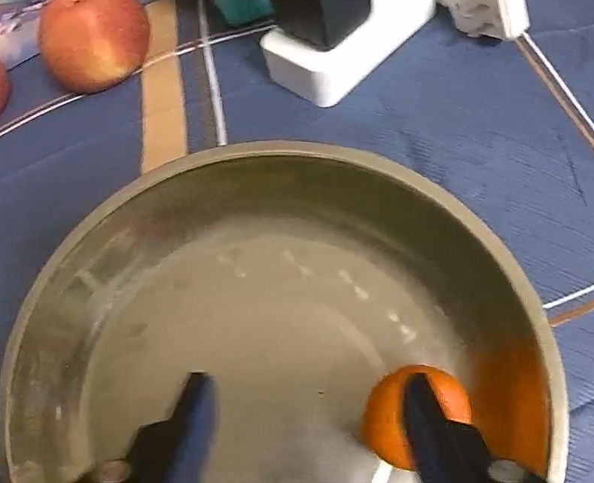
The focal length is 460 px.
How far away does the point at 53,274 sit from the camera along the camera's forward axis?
0.190m

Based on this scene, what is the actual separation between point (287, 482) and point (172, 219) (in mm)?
126

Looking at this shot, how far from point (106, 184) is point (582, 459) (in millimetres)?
272

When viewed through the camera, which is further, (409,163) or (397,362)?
(409,163)

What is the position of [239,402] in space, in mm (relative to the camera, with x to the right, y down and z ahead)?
(-24, 68, 185)

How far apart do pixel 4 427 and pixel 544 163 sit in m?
0.286

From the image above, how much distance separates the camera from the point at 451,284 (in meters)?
0.179

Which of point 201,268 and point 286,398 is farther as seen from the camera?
point 201,268

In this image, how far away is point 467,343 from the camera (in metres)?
0.174

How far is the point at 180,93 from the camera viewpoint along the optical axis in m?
0.264

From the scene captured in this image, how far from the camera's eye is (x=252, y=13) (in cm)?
28.0

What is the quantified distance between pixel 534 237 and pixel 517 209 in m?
0.016

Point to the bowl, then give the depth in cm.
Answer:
[230,231], 21.4 cm

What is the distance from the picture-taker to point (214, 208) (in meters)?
0.211

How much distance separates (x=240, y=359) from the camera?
0.193 m

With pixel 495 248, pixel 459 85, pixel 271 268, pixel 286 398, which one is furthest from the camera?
pixel 459 85

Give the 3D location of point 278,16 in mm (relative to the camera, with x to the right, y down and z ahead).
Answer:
(-10, -118, 221)

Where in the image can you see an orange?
(392,419)

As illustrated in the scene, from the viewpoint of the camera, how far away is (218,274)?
21.0 centimetres
